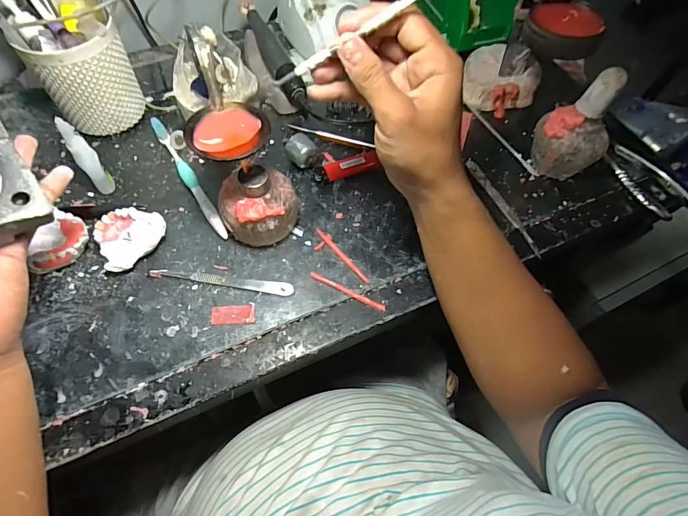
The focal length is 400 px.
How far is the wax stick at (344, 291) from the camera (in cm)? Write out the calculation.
Edge pixels: (310, 274), (386, 310)
Real span across the view ≈ 8.2 cm
Apparent span = √((386 − 310)² + (310 − 274)²) = 84 px
Depth = focal length × real span / apparent span = 400 × 8.2 / 84 = 39.0 cm
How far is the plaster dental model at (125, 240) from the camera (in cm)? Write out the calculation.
Edge pixels: (92, 234), (165, 234)
Real span across the view ≈ 7.3 cm
Apparent span = 165 − 92 = 73 px
Depth = focal length × real span / apparent span = 400 × 7.3 / 73 = 40.0 cm
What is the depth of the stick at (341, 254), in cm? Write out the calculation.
Edge pixels: (316, 229), (369, 283)
Real span across the view ≈ 7.8 cm
Apparent span = √((369 − 316)² + (283 − 229)²) = 76 px
Depth = focal length × real span / apparent span = 400 × 7.8 / 76 = 41.1 cm
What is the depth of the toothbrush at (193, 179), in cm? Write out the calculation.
Edge pixels: (152, 116), (226, 239)
Real span across the view ≈ 15.9 cm
Apparent span = √((226 − 152)² + (239 − 116)²) = 144 px
Depth = focal length × real span / apparent span = 400 × 15.9 / 144 = 44.2 cm
